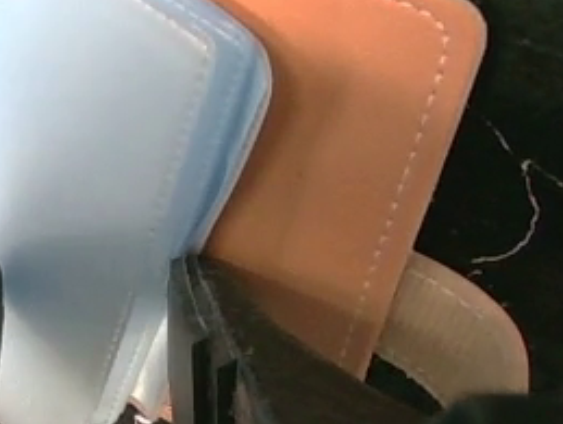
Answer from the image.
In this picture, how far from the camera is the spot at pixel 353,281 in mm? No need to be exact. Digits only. 129
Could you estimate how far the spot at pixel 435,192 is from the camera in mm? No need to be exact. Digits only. 126
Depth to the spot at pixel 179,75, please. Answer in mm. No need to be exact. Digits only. 120
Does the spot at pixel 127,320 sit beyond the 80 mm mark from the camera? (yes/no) Yes.
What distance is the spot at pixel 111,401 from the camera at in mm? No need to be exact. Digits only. 161
